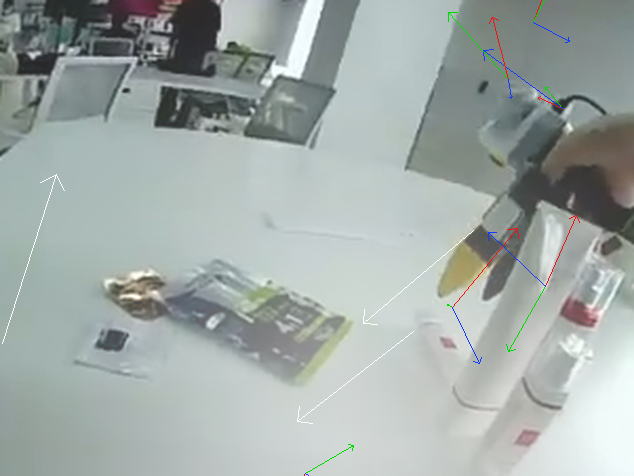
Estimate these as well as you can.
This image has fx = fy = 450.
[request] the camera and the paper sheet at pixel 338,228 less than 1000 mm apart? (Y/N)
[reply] Y
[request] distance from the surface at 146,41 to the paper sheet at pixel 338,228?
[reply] 4202 mm
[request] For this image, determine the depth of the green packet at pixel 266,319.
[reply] 376 mm
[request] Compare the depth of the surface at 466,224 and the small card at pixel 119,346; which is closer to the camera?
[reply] the small card at pixel 119,346
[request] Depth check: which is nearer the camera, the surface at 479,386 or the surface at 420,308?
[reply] the surface at 479,386
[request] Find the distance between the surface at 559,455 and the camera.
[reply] 309 mm
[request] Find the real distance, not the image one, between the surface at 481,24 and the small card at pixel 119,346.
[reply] 4062 mm
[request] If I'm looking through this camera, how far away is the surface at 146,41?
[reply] 3921 mm
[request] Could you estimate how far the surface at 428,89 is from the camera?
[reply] 3040 mm
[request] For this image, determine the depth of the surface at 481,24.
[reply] 3444 mm
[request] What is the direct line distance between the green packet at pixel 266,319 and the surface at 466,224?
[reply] 665 mm
